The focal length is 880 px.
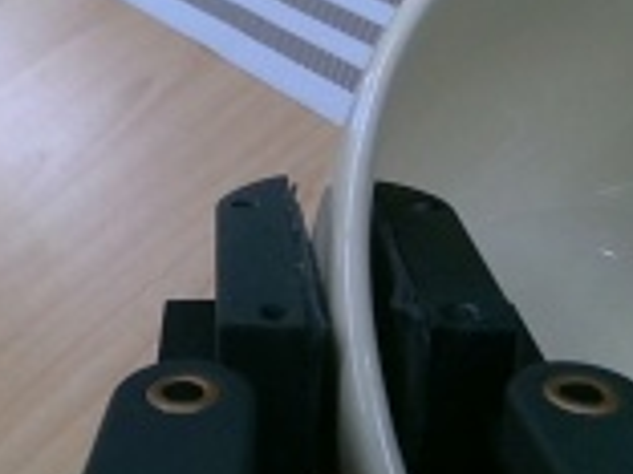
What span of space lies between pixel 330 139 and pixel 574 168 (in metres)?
0.16

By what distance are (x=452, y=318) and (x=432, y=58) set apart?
3.9cm

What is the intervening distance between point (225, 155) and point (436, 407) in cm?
23.2

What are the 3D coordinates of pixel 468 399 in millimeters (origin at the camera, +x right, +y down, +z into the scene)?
(13, 14, 76)

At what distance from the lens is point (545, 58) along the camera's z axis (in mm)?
119

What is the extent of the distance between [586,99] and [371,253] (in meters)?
0.06

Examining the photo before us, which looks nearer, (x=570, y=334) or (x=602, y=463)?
(x=602, y=463)

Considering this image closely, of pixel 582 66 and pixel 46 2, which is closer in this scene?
pixel 582 66

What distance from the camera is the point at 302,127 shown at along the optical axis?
11.90 inches

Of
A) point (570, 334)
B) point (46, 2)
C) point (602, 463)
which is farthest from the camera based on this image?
point (46, 2)

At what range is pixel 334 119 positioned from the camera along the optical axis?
0.993ft

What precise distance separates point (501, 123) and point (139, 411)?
0.08 meters

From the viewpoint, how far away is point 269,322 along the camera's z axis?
0.245 ft

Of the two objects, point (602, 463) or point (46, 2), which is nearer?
point (602, 463)

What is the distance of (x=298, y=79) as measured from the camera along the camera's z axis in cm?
32.0

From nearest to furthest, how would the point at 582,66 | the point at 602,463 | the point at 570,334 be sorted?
1. the point at 602,463
2. the point at 582,66
3. the point at 570,334

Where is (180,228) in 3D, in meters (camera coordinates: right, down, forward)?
(-0.044, -0.003, 0.281)

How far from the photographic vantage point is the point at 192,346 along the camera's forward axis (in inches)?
3.36

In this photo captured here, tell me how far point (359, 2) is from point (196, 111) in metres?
0.08

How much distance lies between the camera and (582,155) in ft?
0.45

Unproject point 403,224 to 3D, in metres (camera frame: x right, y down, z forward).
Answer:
(0.009, -0.001, 0.090)

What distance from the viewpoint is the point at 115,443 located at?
6.3 centimetres

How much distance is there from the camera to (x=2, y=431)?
0.795 feet
